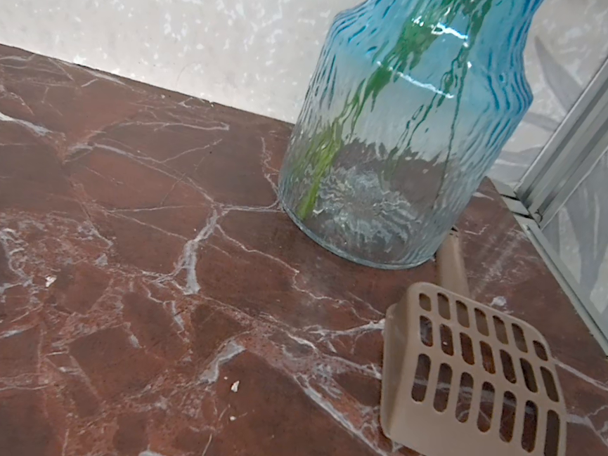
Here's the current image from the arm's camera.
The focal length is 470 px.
lens-to-pixel (398, 55) distance (metres) = 0.265
lens-to-pixel (22, 204) distance (metres) = 0.249
lens-to-pixel (140, 123) distance (metres) = 0.355
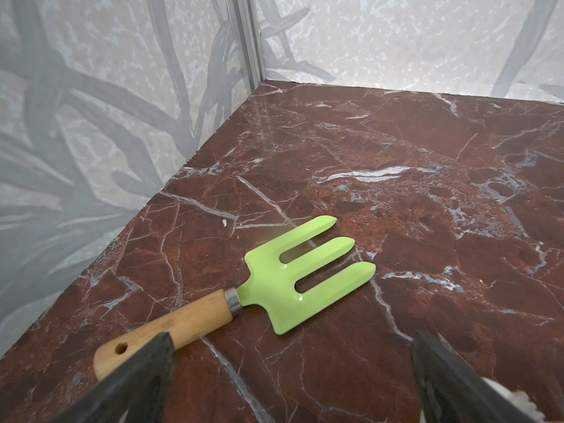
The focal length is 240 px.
lens-to-pixel (210, 105) distance (metres) = 0.383
lens-to-pixel (23, 216) distance (metres) = 0.213
lens-to-pixel (73, 105) distance (metres) = 0.229
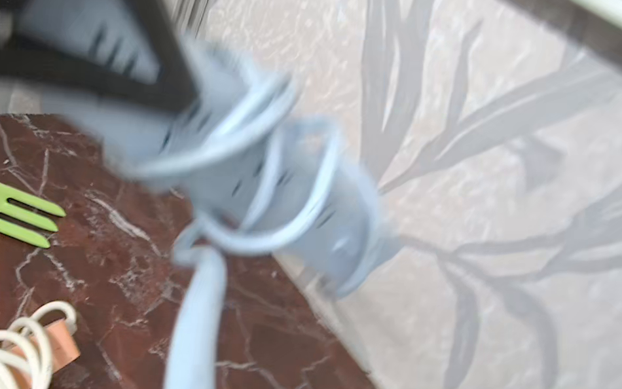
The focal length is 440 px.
lens-to-pixel (596, 173) distance (metres) = 0.452
lens-to-pixel (519, 161) distance (metres) = 0.484
lens-to-pixel (473, 184) distance (metres) = 0.507
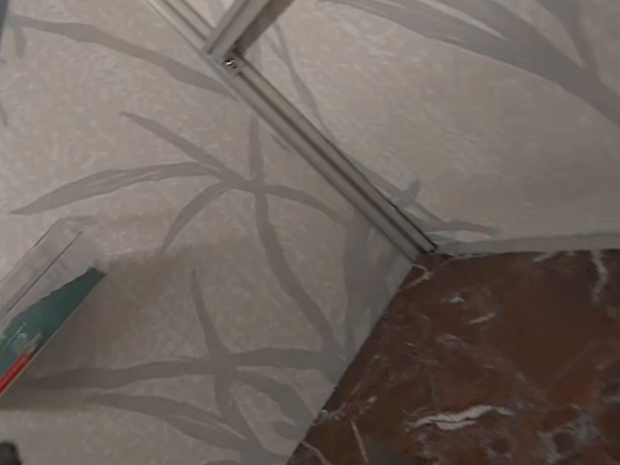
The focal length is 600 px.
lens-to-pixel (58, 18) distance (metres) = 0.733
lens-to-pixel (242, 87) distance (metres) = 0.816
lens-to-pixel (204, 16) distance (metres) = 0.774
